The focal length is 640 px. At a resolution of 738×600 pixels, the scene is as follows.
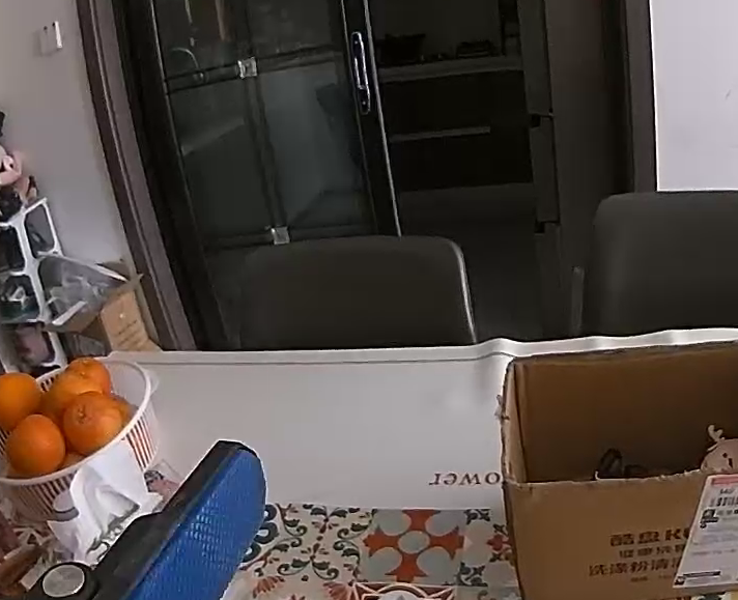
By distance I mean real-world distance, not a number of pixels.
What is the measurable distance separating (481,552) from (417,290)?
0.441m

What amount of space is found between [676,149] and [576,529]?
4.247 ft

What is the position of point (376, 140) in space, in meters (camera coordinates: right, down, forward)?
(0.013, -0.433, 1.711)

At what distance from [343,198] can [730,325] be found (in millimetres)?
1221

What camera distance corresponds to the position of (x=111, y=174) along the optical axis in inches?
73.63

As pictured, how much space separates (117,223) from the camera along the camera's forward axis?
1945 millimetres

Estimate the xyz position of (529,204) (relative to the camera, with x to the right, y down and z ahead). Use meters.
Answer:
(0.842, -0.507, 3.279)

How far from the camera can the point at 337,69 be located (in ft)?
5.471

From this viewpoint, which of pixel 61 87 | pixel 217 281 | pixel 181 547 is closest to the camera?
pixel 181 547

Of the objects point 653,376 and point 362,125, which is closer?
point 653,376

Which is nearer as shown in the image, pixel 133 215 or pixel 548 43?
pixel 548 43

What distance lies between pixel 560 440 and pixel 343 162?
138.2 cm

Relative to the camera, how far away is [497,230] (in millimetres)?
3065

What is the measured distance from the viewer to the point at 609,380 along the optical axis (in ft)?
1.638

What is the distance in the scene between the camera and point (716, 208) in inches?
33.90

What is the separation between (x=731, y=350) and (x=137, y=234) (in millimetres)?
1827

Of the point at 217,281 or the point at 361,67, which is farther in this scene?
the point at 217,281

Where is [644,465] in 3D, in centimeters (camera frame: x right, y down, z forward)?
(24.6, 15.7, 53.2)

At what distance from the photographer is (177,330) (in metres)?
2.110

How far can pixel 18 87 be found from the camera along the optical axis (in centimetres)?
182.1

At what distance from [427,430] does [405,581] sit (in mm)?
212

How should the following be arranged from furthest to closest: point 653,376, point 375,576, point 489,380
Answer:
point 489,380
point 375,576
point 653,376

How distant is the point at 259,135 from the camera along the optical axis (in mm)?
1817
